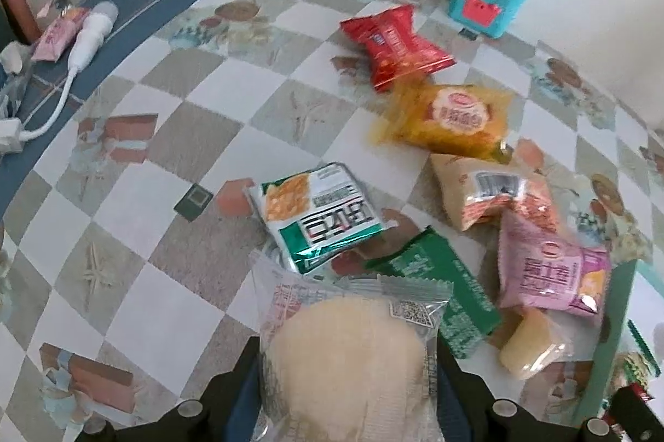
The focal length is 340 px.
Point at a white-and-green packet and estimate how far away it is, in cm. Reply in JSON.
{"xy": [315, 216], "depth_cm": 18.8}
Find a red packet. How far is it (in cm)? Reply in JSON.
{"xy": [396, 46], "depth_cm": 23.4}
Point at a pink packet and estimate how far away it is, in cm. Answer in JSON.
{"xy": [550, 274], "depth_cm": 18.8}
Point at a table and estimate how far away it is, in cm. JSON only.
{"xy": [214, 111], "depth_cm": 23.7}
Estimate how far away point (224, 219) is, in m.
0.212
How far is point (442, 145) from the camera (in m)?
0.227
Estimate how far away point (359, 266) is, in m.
0.212
